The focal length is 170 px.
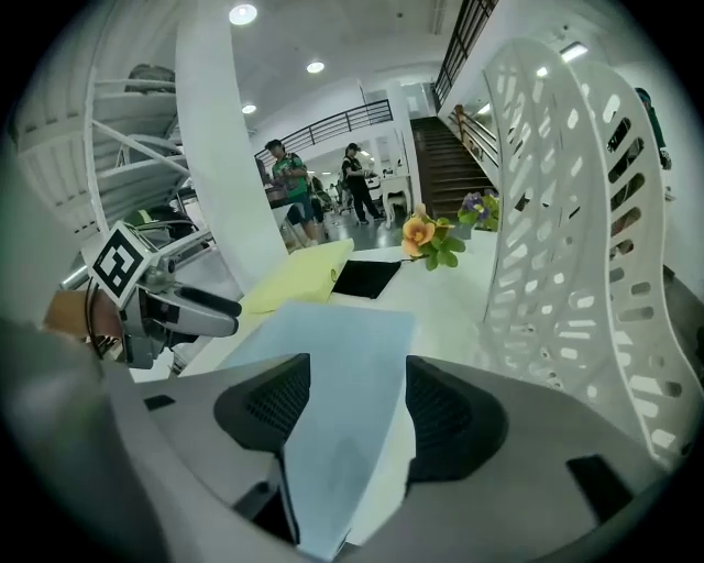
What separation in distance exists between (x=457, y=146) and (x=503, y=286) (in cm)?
447.9

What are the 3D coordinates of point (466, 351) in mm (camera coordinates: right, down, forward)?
(144, 97, 177)

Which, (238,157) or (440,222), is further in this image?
(238,157)

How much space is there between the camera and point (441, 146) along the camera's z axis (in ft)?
9.642

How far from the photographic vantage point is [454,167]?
2553 millimetres

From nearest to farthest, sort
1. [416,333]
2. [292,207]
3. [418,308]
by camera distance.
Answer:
1. [416,333]
2. [418,308]
3. [292,207]

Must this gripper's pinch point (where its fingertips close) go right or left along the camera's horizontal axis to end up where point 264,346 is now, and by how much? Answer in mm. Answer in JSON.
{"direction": "left", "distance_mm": 128}

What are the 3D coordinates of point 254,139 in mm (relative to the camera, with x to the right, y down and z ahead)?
(-4116, -5662, 5135)

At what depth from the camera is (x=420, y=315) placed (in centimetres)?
25.5

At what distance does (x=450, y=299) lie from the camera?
0.266 m

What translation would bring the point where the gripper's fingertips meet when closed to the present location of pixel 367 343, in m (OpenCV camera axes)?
(0.025, 0.033, 0.092)

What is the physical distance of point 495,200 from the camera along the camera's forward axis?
303mm

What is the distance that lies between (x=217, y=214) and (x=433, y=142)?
4559 mm

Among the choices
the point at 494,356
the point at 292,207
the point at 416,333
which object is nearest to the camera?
the point at 494,356

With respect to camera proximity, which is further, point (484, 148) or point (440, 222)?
point (484, 148)

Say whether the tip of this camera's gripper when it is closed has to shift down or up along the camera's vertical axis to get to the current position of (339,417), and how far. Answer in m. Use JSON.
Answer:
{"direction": "down", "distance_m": 0.080}

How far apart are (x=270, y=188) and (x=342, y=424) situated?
167.0 centimetres

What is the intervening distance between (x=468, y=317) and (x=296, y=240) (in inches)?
75.13

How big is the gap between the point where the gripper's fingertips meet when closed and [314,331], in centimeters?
13.9

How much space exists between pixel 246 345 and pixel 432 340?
28.4cm

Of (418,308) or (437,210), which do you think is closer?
(418,308)

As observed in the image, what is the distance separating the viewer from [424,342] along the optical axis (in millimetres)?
209

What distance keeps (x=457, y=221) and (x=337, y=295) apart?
8.142 ft

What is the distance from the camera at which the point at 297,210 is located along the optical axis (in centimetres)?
171.8

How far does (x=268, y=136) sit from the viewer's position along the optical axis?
505.1cm

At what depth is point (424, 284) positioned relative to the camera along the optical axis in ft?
1.052

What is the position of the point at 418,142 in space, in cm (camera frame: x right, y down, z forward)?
(81.7, -167.8, 169.1)
